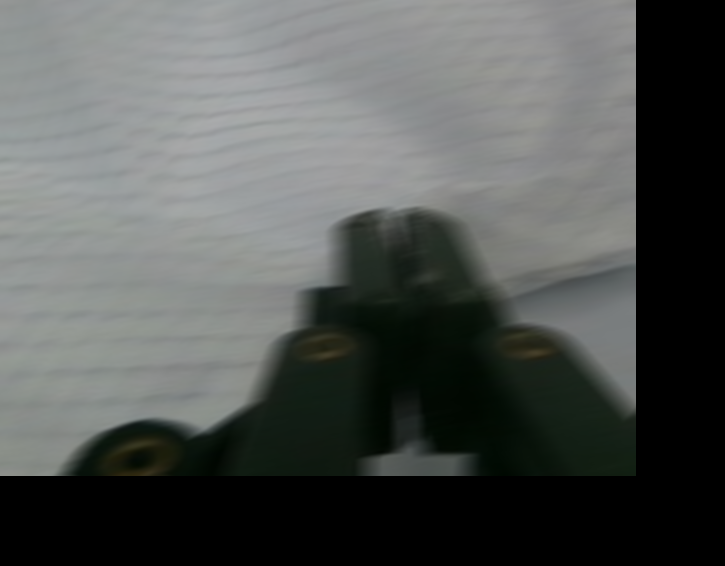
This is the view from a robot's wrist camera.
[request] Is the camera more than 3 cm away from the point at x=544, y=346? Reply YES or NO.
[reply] YES
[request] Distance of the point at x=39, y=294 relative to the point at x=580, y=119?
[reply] 13.1 cm
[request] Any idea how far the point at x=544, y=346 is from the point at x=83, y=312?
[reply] 10.0 cm
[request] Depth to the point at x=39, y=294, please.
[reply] 13.4 cm
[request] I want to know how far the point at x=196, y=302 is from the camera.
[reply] 12.6 cm
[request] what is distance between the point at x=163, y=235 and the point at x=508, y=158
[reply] 8.6 cm
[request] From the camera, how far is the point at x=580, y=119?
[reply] 12.4 cm
